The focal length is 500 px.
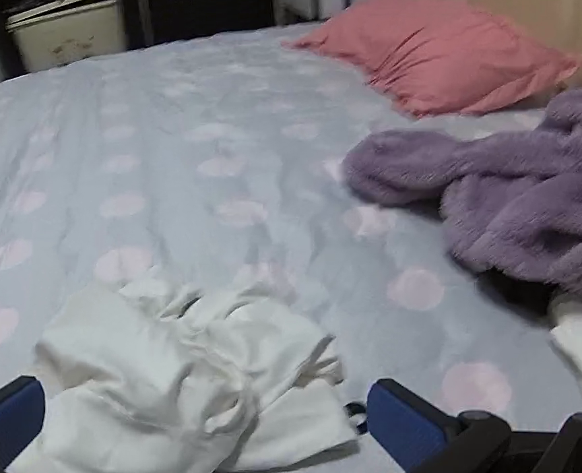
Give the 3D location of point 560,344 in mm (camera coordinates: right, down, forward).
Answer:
(287, 107, 467)

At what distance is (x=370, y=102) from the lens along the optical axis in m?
1.033

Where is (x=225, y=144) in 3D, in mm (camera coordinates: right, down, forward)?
(-113, -164, 884)

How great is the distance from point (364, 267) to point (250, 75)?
77.5cm

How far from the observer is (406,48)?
1.068m

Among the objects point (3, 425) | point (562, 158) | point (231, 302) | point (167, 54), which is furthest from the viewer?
point (167, 54)

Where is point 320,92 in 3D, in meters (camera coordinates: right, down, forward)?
(0.071, -0.319, 1.093)

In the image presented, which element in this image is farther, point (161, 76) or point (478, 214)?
point (161, 76)

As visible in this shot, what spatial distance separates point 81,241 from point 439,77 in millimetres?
753

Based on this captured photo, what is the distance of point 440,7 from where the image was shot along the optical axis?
1134mm

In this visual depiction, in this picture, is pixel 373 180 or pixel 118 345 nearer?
pixel 118 345

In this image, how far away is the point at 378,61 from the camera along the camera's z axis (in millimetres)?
1155

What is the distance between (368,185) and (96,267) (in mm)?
382

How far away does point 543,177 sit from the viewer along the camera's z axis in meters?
0.552

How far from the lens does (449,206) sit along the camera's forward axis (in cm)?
60.5

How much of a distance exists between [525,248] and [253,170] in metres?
0.454

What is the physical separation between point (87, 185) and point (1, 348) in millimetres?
366

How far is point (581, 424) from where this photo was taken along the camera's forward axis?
81mm

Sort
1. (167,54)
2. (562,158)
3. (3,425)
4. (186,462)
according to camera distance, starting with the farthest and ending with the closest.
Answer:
(167,54) > (562,158) > (186,462) > (3,425)

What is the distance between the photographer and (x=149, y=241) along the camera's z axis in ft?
2.136

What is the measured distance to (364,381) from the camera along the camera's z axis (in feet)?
1.516

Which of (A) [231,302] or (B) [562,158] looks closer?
(A) [231,302]

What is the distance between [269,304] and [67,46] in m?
2.458
